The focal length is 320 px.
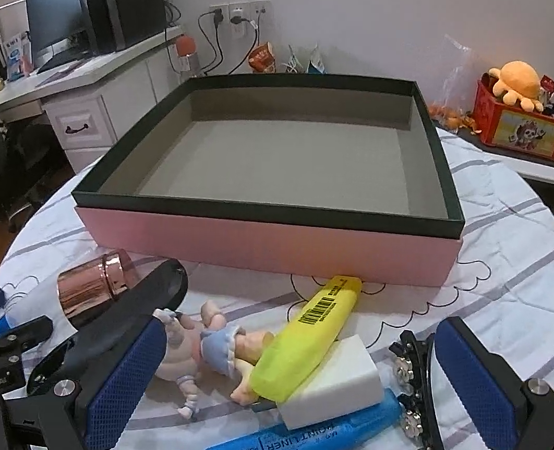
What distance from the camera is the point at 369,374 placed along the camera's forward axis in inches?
5.12

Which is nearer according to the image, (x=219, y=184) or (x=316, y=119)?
(x=219, y=184)

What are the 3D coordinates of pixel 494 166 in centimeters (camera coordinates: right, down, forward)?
(23.0, -6.4, 28.2)

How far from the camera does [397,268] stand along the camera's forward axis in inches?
7.45

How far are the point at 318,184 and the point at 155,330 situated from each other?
0.205 m

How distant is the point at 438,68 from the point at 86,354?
1.184 meters

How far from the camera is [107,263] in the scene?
18.7 centimetres

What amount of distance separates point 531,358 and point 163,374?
0.724 feet

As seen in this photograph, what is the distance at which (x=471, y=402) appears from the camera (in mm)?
71

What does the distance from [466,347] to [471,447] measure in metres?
0.098

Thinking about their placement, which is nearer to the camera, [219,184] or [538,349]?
[538,349]

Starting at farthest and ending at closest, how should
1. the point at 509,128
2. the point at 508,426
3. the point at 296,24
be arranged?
the point at 296,24, the point at 509,128, the point at 508,426

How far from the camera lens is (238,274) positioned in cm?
22.1

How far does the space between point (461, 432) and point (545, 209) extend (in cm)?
23.3

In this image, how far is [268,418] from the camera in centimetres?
15.0

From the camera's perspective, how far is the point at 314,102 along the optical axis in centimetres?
35.5

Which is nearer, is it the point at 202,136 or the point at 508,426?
the point at 508,426

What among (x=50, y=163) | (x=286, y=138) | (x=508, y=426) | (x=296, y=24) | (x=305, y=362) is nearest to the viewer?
(x=508, y=426)

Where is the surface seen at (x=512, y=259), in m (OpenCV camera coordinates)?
(0.181, 0.026, 0.199)

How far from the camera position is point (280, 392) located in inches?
4.99

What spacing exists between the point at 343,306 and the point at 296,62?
1028mm

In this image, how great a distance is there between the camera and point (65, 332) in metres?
0.192

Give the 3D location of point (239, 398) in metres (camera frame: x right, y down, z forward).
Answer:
(-0.018, 0.081, 0.134)
